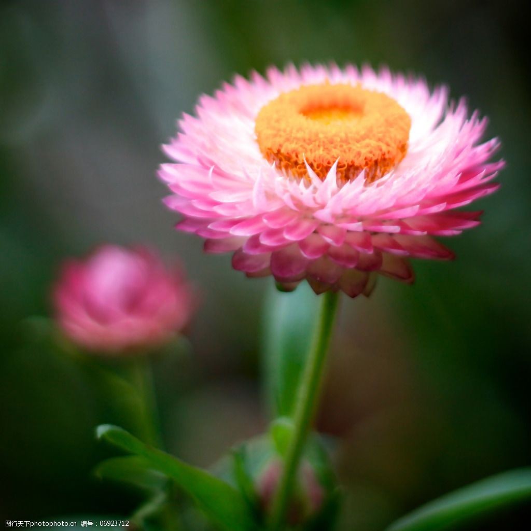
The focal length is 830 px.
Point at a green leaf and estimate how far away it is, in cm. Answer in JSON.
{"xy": [287, 344], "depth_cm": 14.1}
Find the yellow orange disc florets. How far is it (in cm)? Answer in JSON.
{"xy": [333, 131], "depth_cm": 10.9}
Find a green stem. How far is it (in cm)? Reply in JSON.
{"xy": [147, 400], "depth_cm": 14.6}
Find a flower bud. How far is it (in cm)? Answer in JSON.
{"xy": [121, 301], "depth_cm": 14.6}
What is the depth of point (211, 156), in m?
0.110
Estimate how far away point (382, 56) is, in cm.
20.0
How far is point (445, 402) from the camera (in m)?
0.172
